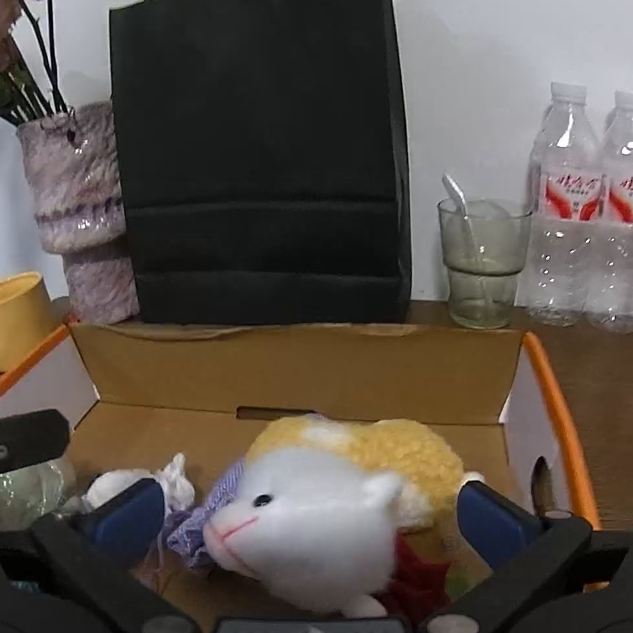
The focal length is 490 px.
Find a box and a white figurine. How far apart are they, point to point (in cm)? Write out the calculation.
Box: pixel (142, 395), depth ~ 36.2 cm
White figurine: pixel (309, 526), depth ~ 14.4 cm
Gap across the image ~ 13.5 cm
Depth gap = 36.2 - 14.4 = 21.8 cm
Straight-line distance = sqrt(gap across the image**2 + depth gap**2) = sqrt(13.5**2 + 21.8**2) = 25.6 cm
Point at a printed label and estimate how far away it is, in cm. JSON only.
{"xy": [571, 195], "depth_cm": 35.5}
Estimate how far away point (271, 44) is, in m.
0.31
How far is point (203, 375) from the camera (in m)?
0.34
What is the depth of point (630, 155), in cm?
32.9
